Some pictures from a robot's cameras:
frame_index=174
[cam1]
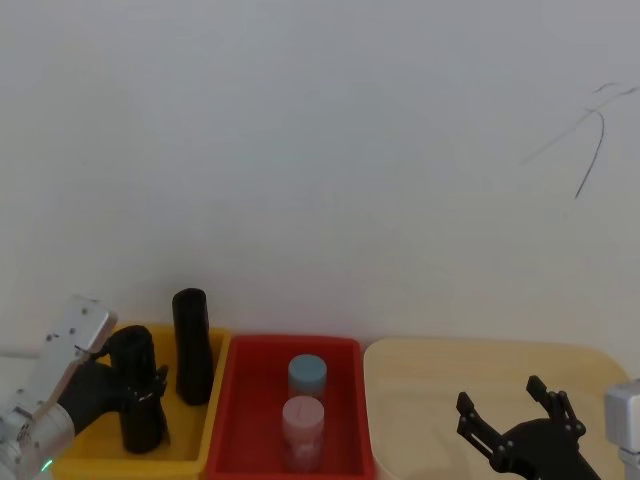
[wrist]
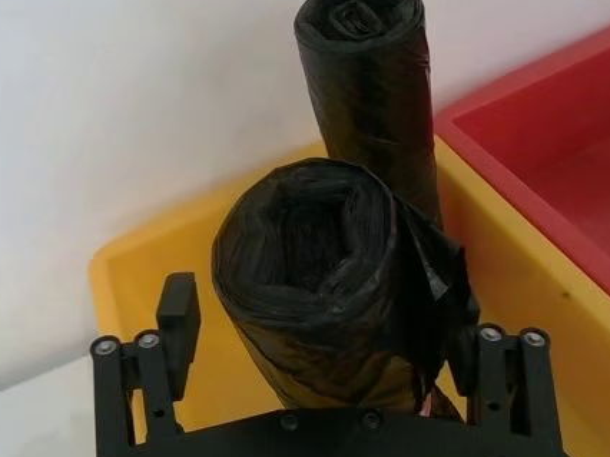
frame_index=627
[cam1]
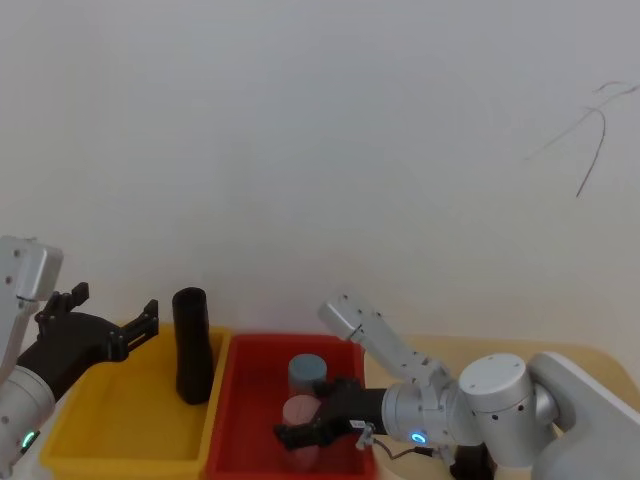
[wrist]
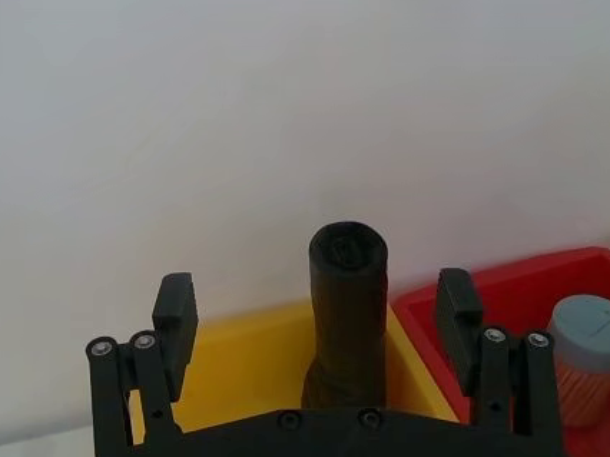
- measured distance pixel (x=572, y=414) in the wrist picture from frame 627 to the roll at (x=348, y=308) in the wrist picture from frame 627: 7.6 in
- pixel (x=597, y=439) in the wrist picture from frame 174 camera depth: 8.8 in
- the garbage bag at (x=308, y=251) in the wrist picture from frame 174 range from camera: 4.9 in
